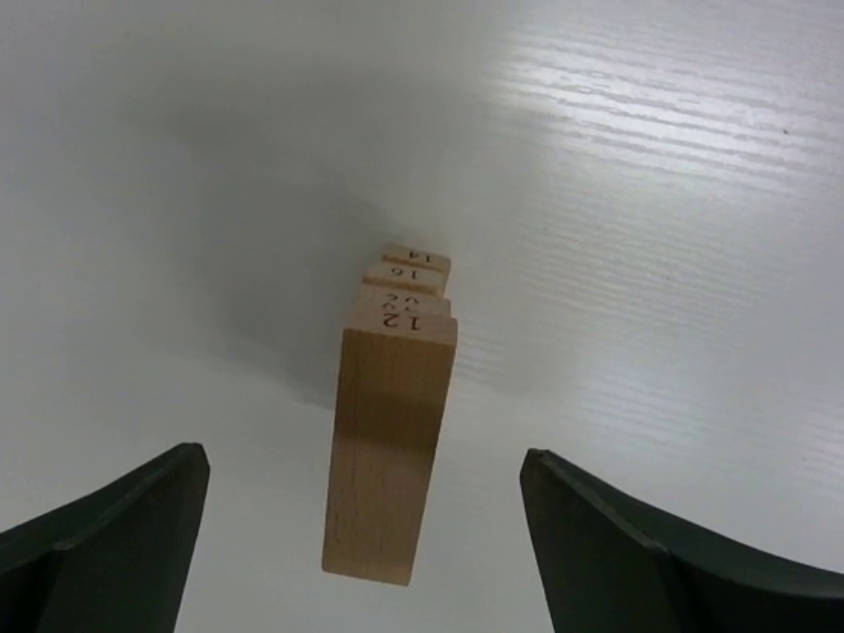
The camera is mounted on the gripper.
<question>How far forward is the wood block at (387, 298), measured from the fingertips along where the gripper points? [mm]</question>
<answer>41 millimetres</answer>
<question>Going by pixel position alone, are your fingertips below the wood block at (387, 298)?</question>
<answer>yes</answer>
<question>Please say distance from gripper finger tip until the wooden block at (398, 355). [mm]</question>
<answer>29 millimetres</answer>
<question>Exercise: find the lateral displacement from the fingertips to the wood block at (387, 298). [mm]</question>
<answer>8 millimetres to the right</answer>
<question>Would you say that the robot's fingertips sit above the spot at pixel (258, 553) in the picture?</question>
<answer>yes</answer>
